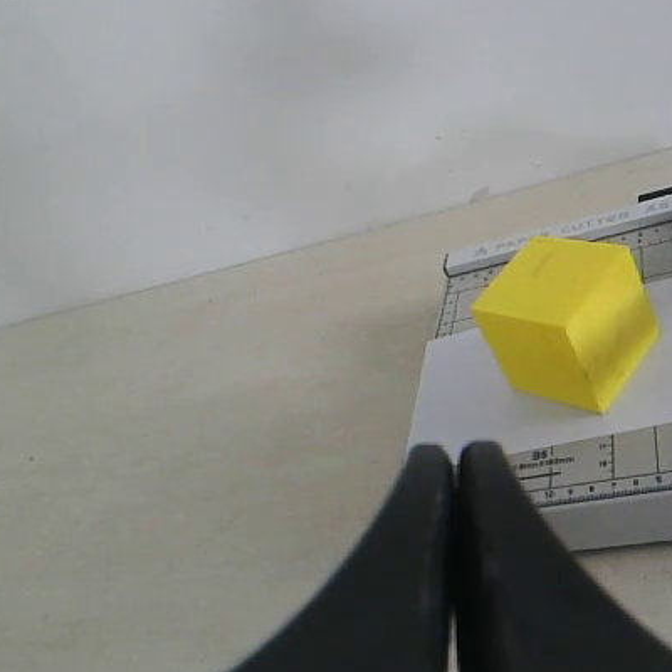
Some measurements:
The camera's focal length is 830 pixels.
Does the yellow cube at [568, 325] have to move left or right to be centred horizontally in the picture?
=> left
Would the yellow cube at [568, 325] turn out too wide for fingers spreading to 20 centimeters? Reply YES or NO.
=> NO
